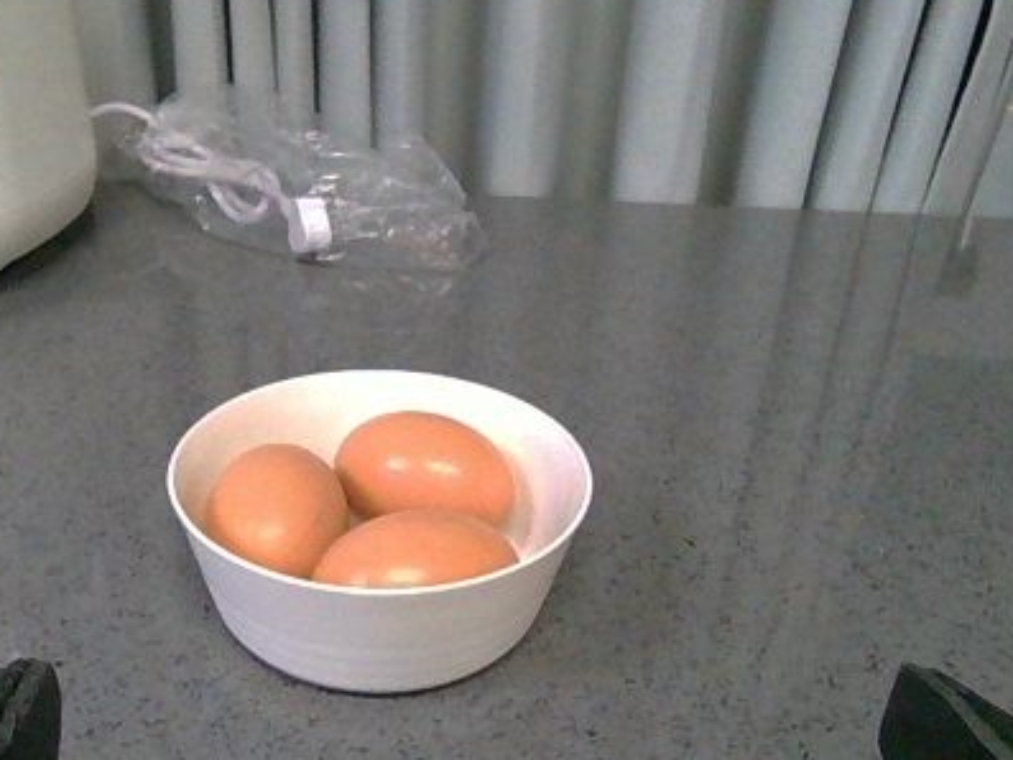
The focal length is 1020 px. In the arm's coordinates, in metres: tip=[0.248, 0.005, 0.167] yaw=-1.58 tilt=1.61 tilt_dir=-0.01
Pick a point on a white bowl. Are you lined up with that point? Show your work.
White bowl: at (384, 610)
Where the gripper would land if lowered vertically: below the image
Offset right in the image ≈ -0.008 m
Offset up in the image ≈ 0.119 m
Image right, in the arm's axes = (cos(yaw), sin(yaw)) = (cos(-1.58), sin(-1.58)) = (-0.009, -1.000)
Image up, in the arm's axes = (-sin(yaw), cos(yaw)) = (1.000, -0.009)
Move = offset right × image right + offset up × image up = -0.008 × (-0.009, -1.000) + 0.119 × (1.000, -0.009) = (0.119, 0.007) m
Target = tip + move = (0.248, 0.005) + (0.119, 0.007) = (0.367, 0.012) m
Length of the move = √(0.119² + 0.007²) = 0.119 m
Lined up (within 0.02 m)? 0.119 ≥ 0.02, so no
